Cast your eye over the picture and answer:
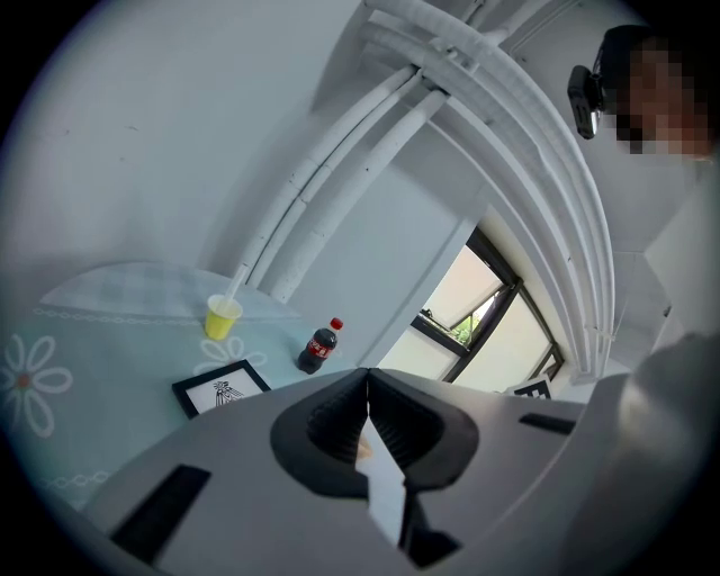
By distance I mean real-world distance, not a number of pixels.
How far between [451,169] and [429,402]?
3.767ft

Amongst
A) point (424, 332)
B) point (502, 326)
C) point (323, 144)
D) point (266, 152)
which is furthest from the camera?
point (502, 326)

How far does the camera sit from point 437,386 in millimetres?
76

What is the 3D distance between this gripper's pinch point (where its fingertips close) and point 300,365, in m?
0.348

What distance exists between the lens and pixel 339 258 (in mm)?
820

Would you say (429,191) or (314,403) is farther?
(429,191)

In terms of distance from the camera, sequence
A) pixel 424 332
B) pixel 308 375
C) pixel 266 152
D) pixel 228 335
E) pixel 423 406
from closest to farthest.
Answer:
pixel 423 406 → pixel 228 335 → pixel 308 375 → pixel 266 152 → pixel 424 332

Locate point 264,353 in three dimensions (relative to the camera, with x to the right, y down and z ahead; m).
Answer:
(-0.229, 0.157, 0.360)

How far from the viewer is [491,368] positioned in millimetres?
1551

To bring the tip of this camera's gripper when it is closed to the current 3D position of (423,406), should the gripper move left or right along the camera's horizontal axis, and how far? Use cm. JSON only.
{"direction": "right", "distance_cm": 1.8}

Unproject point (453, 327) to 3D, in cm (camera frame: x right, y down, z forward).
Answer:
(99.8, 43.0, 168.1)

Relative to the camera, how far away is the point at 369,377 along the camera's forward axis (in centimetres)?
9.8

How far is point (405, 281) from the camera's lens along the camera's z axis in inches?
35.49

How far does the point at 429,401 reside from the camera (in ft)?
0.211

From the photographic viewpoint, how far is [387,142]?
1.808ft

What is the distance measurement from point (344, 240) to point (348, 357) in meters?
0.657

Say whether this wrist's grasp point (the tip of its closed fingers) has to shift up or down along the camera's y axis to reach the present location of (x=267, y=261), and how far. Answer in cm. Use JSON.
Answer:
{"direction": "up", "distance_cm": 15.6}

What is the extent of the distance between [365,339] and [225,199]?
39.95 inches

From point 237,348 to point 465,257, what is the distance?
65.75 inches

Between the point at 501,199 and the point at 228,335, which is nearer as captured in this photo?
the point at 228,335

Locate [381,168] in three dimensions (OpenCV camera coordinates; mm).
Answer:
(82, -478, 592)

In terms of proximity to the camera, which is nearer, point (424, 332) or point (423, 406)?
point (423, 406)

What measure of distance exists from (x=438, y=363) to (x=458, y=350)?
22.7 centimetres

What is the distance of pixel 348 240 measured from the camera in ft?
2.648

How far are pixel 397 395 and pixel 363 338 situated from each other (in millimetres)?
896

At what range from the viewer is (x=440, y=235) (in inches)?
34.29

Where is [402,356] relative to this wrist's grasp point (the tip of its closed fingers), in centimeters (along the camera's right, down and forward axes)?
(33.9, 52.5, 125.9)
